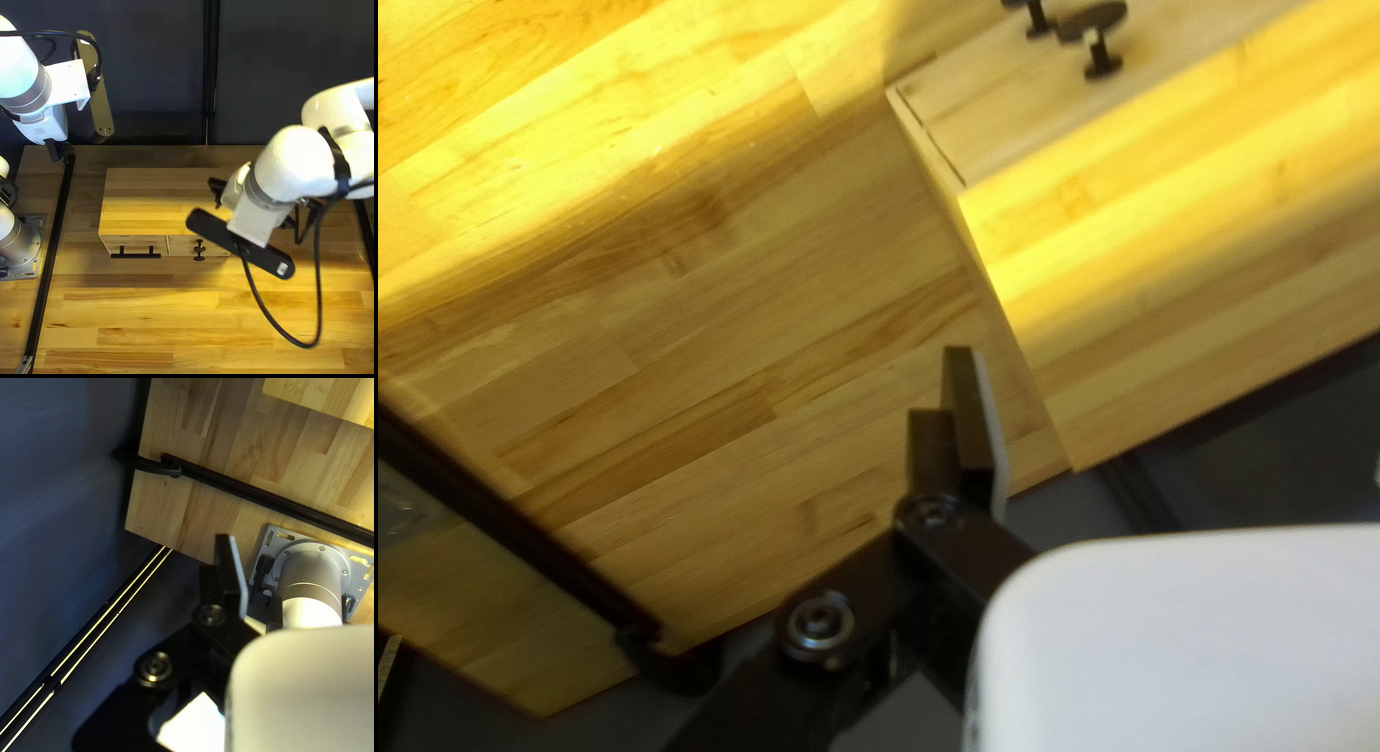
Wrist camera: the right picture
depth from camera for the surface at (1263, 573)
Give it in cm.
7.3
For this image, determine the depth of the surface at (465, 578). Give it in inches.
23.7
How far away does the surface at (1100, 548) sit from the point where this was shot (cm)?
7.6
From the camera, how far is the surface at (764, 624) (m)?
0.712
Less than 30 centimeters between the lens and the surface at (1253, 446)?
No
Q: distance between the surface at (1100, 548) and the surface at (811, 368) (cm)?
48.8
